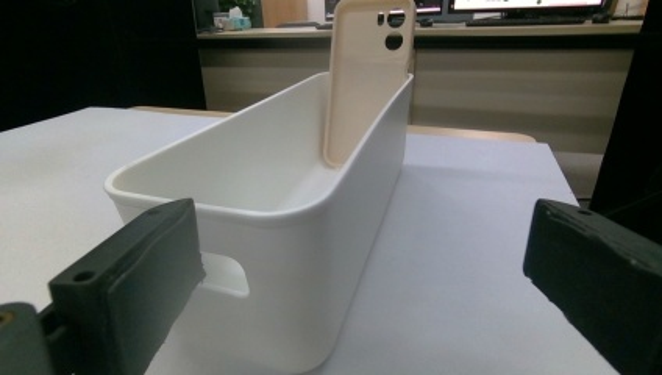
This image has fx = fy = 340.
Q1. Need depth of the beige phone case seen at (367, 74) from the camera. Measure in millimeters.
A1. 341 millimeters.

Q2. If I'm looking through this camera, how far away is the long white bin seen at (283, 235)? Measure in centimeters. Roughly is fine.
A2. Estimated at 12 centimeters.

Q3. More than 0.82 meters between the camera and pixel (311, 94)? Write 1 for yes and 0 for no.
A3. 0

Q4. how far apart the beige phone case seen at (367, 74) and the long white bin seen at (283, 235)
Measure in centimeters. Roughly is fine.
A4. I'd say 26 centimeters.

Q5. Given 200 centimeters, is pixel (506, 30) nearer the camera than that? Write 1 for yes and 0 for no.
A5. 1

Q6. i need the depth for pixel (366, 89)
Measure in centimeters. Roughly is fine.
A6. 34 centimeters or so.

